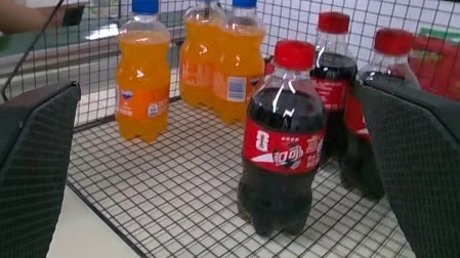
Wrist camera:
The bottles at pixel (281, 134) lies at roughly 32.3 cm from the camera.
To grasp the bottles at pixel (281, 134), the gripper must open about 6.6 cm.
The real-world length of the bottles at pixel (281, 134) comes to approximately 15.8 cm.
